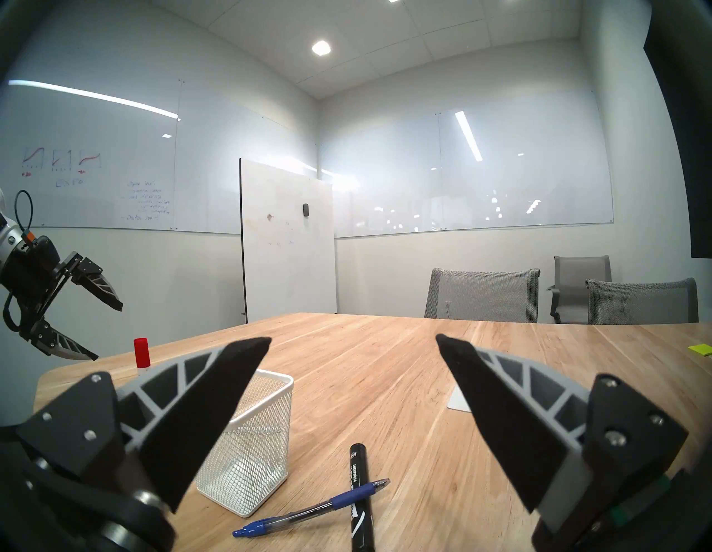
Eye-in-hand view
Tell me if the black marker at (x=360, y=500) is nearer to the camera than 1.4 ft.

yes

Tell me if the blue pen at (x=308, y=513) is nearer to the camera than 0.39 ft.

no

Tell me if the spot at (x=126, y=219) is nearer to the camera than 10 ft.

yes

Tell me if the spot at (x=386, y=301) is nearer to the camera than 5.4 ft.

no

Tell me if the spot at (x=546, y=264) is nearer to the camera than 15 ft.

yes

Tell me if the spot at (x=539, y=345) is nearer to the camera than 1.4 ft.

no

